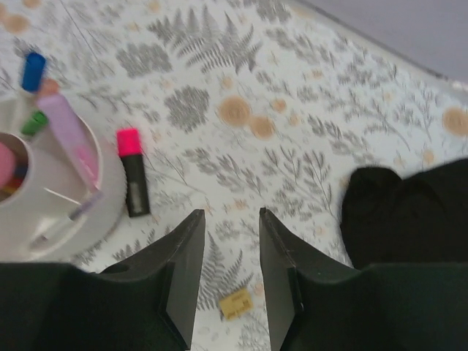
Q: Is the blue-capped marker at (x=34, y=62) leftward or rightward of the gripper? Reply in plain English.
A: Relative to my fingers, the blue-capped marker at (x=34, y=62) is on my left.
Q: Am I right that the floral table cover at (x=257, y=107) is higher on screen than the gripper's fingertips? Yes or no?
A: Yes.
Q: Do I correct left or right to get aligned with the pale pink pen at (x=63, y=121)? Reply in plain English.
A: Aligning the TCP with the pale pink pen at (x=63, y=121) requires a shift to the left.
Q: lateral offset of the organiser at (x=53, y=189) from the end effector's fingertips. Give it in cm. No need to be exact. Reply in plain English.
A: Measured left/right from the fingertips, the organiser sits 15 centimeters to the left.
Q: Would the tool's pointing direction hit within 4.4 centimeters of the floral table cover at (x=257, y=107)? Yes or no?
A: no
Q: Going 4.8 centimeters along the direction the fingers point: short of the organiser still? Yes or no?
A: yes
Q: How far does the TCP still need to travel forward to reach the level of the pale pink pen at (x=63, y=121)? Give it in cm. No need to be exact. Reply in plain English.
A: The gripper's remaining advance to be level with the pale pink pen at (x=63, y=121) is 11 centimeters.
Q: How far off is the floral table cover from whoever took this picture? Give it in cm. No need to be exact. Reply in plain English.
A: Along the camera's viewing axis, the floral table cover is 37 centimeters out.
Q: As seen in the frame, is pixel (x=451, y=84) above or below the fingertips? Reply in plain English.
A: In the frame, pixel (x=451, y=84) is above the fingertips.
